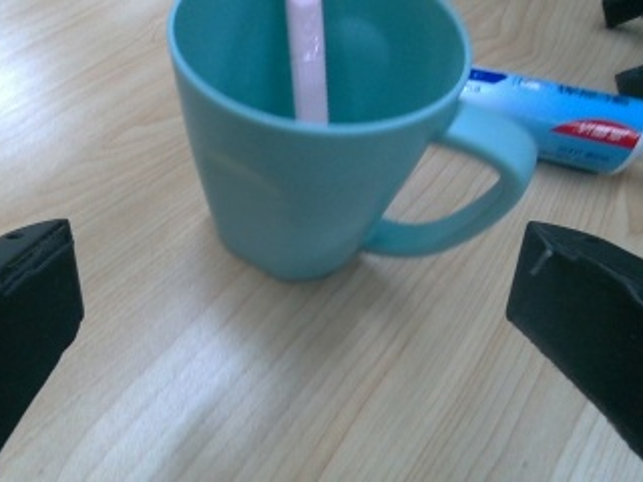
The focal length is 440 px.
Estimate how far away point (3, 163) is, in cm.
22.2
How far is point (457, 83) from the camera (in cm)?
12.3
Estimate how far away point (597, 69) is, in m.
0.281
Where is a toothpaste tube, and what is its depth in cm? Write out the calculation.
Pixel: (593, 133)
Opposite edges: (568, 166), (583, 89)
Span in pixels = √((583 − 568)² + (166 − 89)²) = 78 px
True span ≈ 3.8 cm
Depth = focal length × true span ÷ span in pixels = 440 × 3.8 ÷ 78 = 21.4 cm
